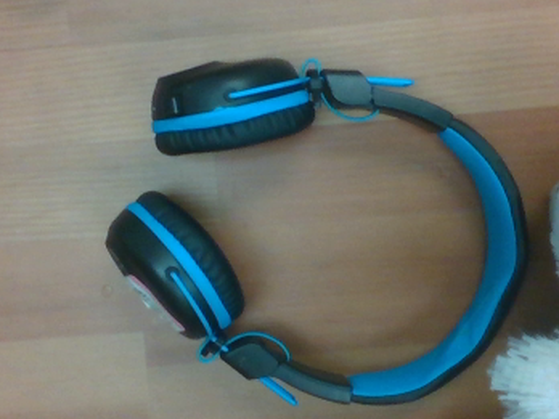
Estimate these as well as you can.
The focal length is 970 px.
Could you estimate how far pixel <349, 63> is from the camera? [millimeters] Approximately 432mm
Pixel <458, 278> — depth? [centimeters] Approximately 43.1cm
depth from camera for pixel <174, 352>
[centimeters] Approximately 43.2cm
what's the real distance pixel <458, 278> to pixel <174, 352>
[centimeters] Approximately 13.0cm
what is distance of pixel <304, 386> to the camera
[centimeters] Approximately 40.7cm
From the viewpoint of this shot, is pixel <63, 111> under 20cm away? No
